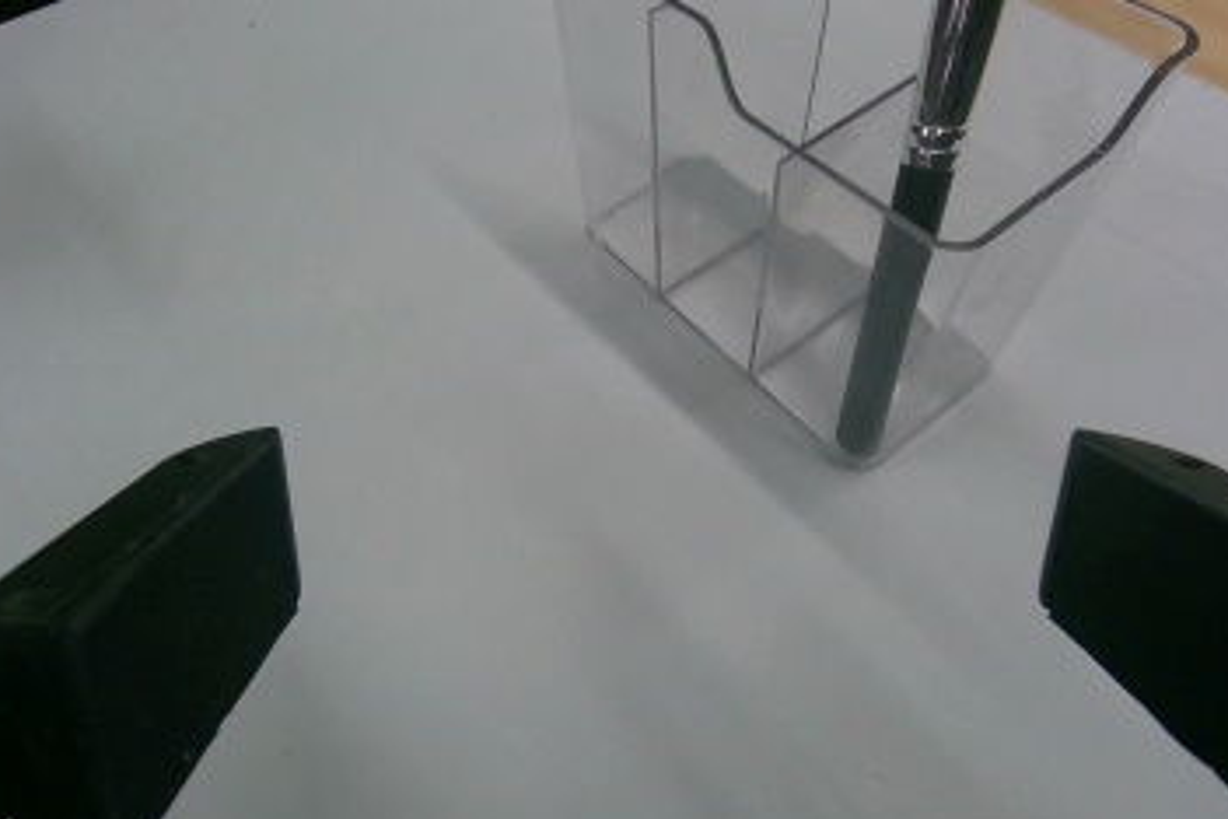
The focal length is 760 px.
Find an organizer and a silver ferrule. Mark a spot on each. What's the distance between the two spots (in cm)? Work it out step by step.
Organizer: at (760, 201), depth: about 16.8 cm
Silver ferrule: at (935, 99), depth: about 15.9 cm
Offset in the image plane: about 4.0 cm
Depth offset = 16.8 - 15.9 = 0.9 cm
Straight-line distance = sqrt(offset in the image plane^2 + depth offset^2) = sqrt(4.0^2 + 0.9^2) = 4.1 cm
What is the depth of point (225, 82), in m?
0.330
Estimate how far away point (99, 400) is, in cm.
24.3
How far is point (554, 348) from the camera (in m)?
0.238
